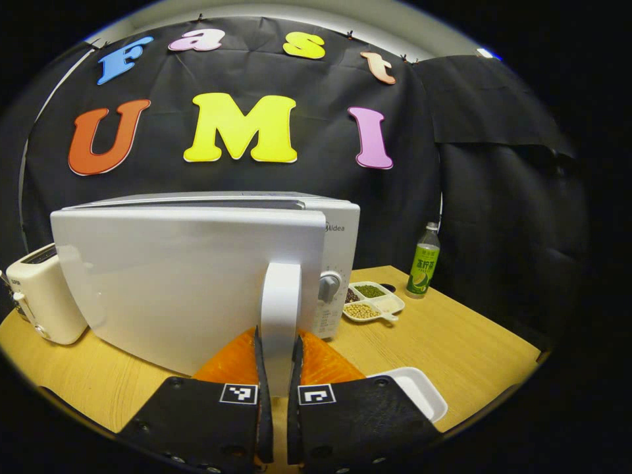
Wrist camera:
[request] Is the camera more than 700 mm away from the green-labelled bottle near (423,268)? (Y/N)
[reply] N
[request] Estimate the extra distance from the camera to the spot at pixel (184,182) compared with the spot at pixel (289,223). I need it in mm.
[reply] 387 mm
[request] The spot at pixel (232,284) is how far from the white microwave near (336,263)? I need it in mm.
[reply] 158 mm
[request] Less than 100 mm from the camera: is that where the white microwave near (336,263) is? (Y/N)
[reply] N
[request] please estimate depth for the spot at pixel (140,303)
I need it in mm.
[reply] 114 mm
